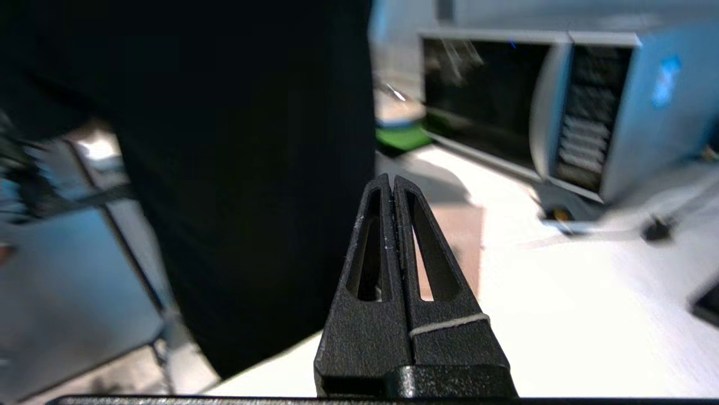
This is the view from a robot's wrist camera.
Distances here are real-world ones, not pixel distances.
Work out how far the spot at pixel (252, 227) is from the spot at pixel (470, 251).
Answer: In the real scene, the spot at pixel (252, 227) and the spot at pixel (470, 251) are separated by 0.275 m, point to point.
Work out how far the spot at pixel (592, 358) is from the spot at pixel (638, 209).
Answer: In the real scene, the spot at pixel (592, 358) and the spot at pixel (638, 209) are separated by 0.339 m, point to point.
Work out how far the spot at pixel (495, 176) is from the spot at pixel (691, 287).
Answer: In the real scene, the spot at pixel (495, 176) and the spot at pixel (691, 287) are separated by 0.384 m, point to point.
